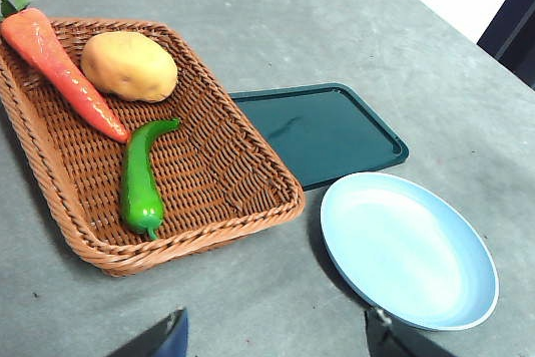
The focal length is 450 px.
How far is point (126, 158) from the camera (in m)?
0.391
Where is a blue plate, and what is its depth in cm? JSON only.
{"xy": [472, 280], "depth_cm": 49.0}
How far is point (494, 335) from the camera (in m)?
0.453
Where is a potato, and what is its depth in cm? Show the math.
Location: (129, 65)
Opposite edges: (119, 97), (141, 33)
Apparent size = √((141 - 119)² + (97 - 33)²) = 68 px
True size ≈ 6.5 cm
Depth = focal length · true size / apparent size = 450 · 6.5 / 68 = 43.0 cm
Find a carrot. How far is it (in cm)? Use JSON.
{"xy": [59, 68], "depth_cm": 39.6}
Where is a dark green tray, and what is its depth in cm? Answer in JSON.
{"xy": [322, 129], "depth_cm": 57.8}
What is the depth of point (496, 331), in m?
0.457
